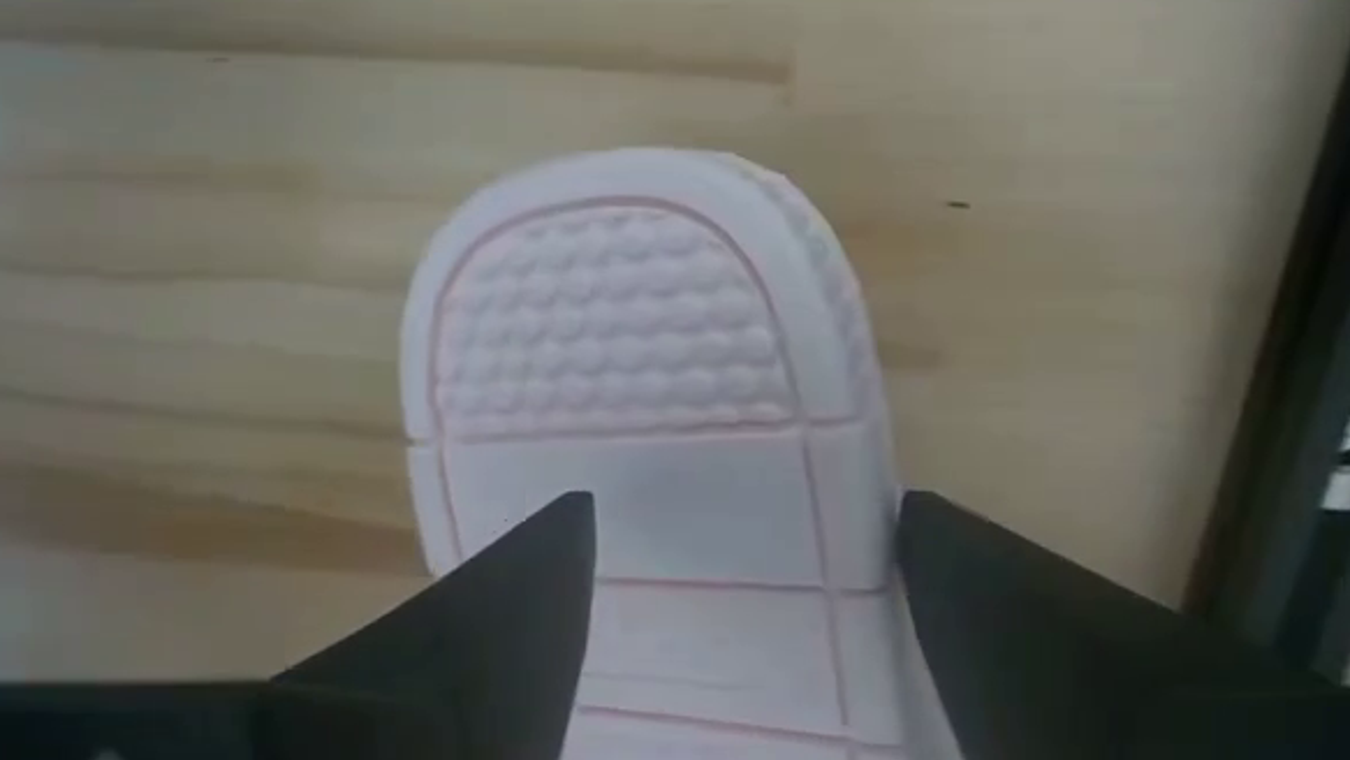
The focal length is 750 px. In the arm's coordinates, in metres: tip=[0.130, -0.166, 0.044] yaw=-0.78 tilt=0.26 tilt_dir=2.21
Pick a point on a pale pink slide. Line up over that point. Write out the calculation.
Pale pink slide: pixel (637, 360)
Going straight down, the gripper lands at: (775, 474)
Error right in the picture ≈ -0.023 m
Error up in the picture ≈ 0.018 m
Picture right, in the arm's axes = (cos(yaw), sin(yaw)) = (cos(-0.78), sin(-0.78)) = (0.711, -0.703)
Picture up, in the arm's axes = (-sin(yaw), cos(yaw)) = (0.703, 0.711)
Move = error right × picture right + error up × picture up = -0.023 × (0.711, -0.703) + 0.018 × (0.703, 0.711) = (-0.004, 0.029) m
New position = tip + move = (0.130, -0.166) + (-0.004, 0.029) = (0.126, -0.137) m
Distance to move = √((-0.004)² + 0.029²) = 0.029 m
Lined up before the move (within 0.02 m)? 0.029 ≥ 0.02, so no
